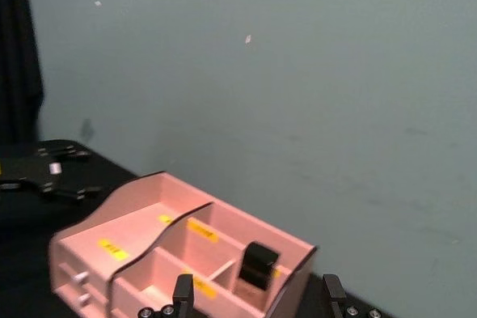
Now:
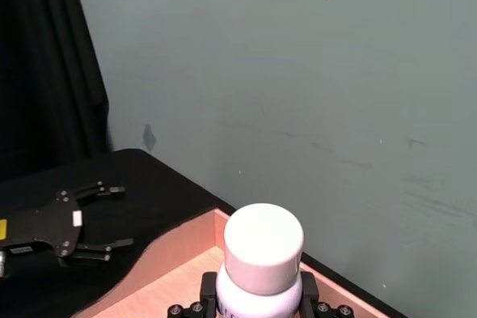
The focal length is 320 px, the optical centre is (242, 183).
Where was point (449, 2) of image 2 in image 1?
[312, 60]
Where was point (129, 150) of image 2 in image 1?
[63, 140]
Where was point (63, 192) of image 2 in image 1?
[40, 149]
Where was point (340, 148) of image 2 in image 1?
[250, 142]
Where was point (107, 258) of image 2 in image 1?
[81, 197]
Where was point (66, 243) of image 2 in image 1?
[48, 184]
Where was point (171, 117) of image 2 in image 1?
[114, 114]
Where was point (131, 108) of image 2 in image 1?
[71, 102]
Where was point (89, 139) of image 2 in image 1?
[18, 128]
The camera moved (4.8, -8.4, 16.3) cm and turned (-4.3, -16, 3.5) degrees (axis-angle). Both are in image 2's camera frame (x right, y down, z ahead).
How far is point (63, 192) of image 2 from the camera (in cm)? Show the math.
Same point in image 1: (40, 149)
Lens distortion: small
With the camera's turn undone = (40, 149) rotated by (4.3, 16, -3.5) degrees = (145, 138)
Shift in x = 145 - 63 = 82 px
Pixels from centre = 145 - 242 = -97 px
Depth = (focal length × move right - pixels from centre × move ahead) / shift = (320 × 4.8 - (-97) × 16.3) / 82 = (1536 - (-1581.1)) / 82 = 3117.1 / 82 = 38.0 cm
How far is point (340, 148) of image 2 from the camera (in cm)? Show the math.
Same point in image 1: (250, 142)
Lens distortion: small
With the camera's turn undone = (250, 142) rotated by (4.3, 16, -3.5) degrees = (340, 111)
Shift in y = 111 - 148 = -37 px
Pixels from centre = 111 - 183 = -72 px
Depth = (focal length × move down - pixels from centre × move ahead) / shift = (320 × (-8.4) - (-72) × 16.3) / (-37) = (-2688 - (-1173.6)) / (-37) = -1514.4 / (-37) = 40.9 cm
